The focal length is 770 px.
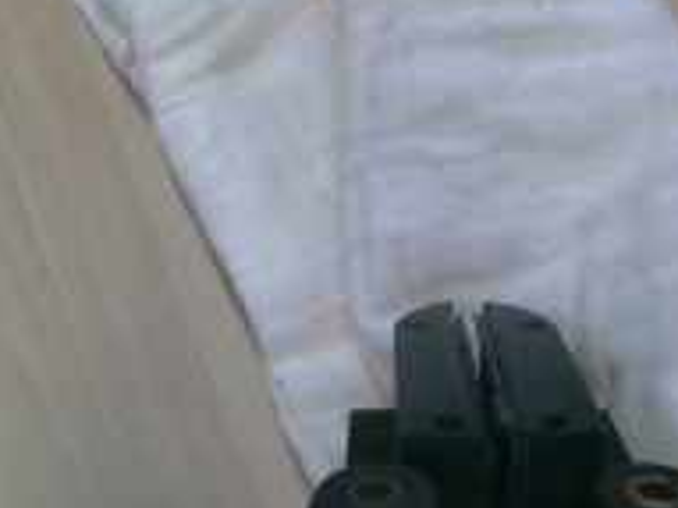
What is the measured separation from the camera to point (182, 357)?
0.435 feet

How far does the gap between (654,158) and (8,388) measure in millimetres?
114

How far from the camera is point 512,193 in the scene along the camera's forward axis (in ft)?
0.374

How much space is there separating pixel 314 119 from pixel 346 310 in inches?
1.85

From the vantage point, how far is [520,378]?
0.080m

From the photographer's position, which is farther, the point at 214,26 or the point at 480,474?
the point at 214,26

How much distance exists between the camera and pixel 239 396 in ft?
0.396

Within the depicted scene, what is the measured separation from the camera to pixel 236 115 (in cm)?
15.0

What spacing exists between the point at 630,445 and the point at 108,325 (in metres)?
0.093

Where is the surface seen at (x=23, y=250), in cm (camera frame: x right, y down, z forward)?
(-6.1, 0.0, 15.5)

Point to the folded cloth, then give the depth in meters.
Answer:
(502, 111), 0.125 meters

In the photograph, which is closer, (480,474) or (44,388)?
(480,474)

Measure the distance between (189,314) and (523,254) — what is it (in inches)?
2.38

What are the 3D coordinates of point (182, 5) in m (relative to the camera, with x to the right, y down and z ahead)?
(-0.033, -0.054, 0.176)

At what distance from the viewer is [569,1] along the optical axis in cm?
13.6

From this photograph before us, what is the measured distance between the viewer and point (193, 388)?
0.422 feet

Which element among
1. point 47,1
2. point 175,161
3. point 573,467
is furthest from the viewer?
point 47,1

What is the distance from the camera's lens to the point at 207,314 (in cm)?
13.3
